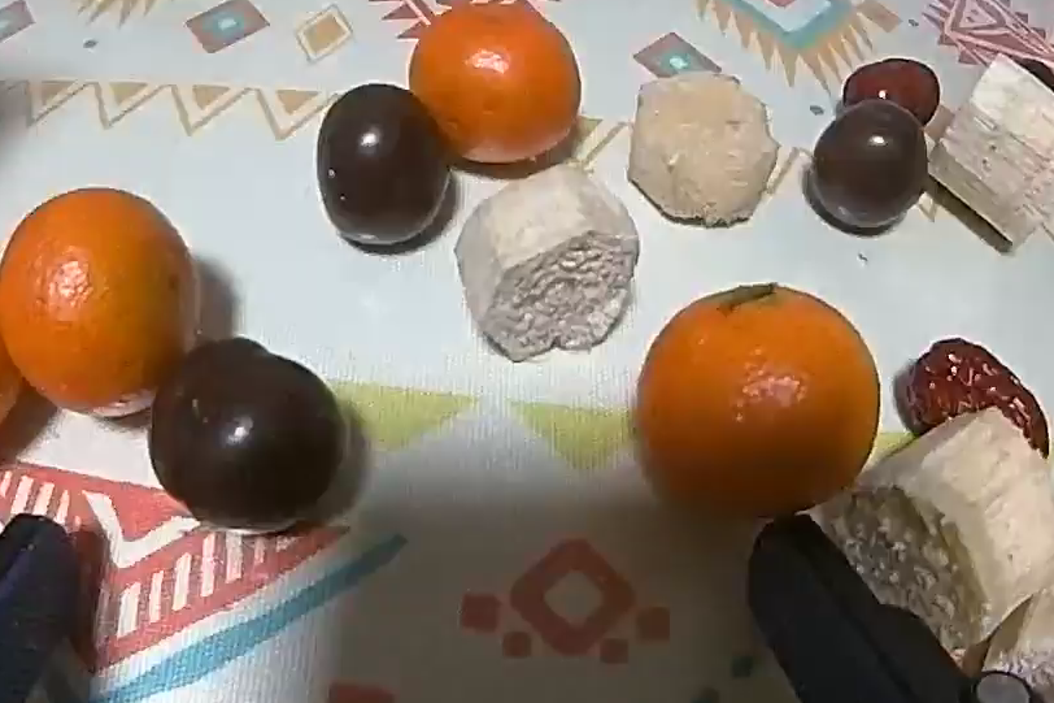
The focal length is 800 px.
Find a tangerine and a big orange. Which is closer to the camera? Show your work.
Tangerine: pixel (496, 74), depth ≈ 14.0 cm
Big orange: pixel (99, 280), depth ≈ 10.6 cm
Compare the depths: 10.6 < 14.0
Closer to the camera: big orange
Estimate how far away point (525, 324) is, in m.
0.126
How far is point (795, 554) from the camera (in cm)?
9.2
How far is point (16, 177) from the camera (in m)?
0.160
